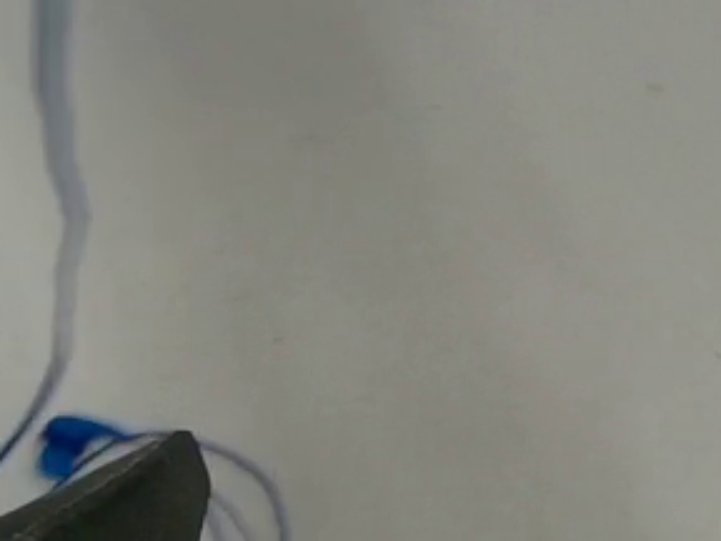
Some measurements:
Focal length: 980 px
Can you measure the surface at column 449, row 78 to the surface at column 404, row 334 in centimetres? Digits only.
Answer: 13.6
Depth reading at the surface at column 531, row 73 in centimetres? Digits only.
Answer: 47.7
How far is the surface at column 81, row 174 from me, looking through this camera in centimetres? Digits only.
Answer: 42.5
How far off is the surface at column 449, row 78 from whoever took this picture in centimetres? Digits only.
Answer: 47.0
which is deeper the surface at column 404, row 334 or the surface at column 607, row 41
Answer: surface at column 607, row 41
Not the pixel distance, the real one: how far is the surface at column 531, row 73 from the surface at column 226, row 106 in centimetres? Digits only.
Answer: 14.5
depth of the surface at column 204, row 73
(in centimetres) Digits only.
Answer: 45.6
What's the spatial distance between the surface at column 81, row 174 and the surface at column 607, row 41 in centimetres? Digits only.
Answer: 25.8
